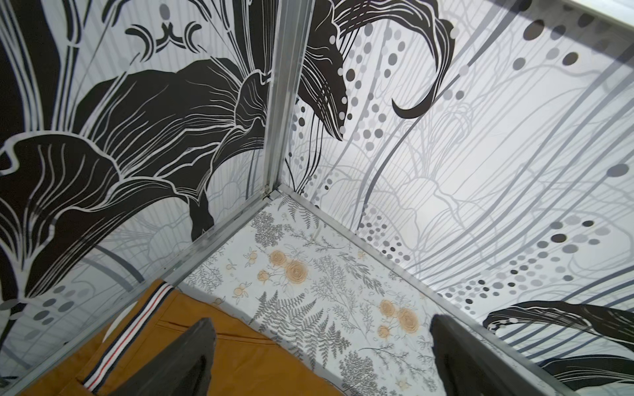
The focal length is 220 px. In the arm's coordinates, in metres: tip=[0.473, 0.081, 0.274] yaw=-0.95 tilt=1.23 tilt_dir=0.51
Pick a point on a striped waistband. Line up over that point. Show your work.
Striped waistband: pixel (137, 326)
Going straight down, the gripper lands at: (259, 385)
Gap right in the picture ≈ -0.168 m
Gap up in the picture ≈ 0.054 m
Picture right, in the arm's axes = (cos(yaw), sin(yaw)) = (cos(-0.95), sin(-0.95)) = (0.582, -0.813)
Picture up, in the arm's axes = (-sin(yaw), cos(yaw)) = (0.813, 0.582)
Move = gap right × picture right + gap up × picture up = -0.168 × (0.582, -0.813) + 0.054 × (0.813, 0.582) = (-0.054, 0.168) m
Target = tip + move = (0.473, 0.081) + (-0.054, 0.168) = (0.419, 0.249) m
Length of the move = √((-0.054)² + 0.168²) = 0.176 m
Lined up before moving (within 0.02 m)? 0.176 ≥ 0.02, so no
